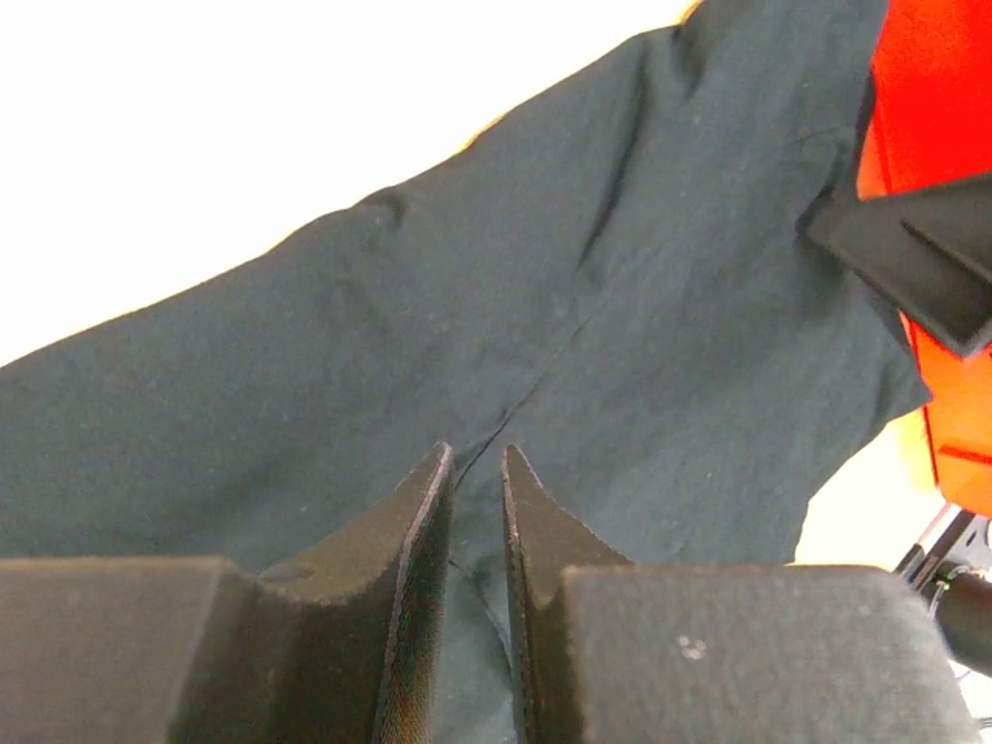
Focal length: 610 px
Along the approach direction, how far must the gripper still advance to reach the black cloth at (597, 293)?
Options: 3in | 6in
3in
Horizontally speaking, is the black cloth at (597, 293) right of the tool tip?
Options: No | Yes
Yes
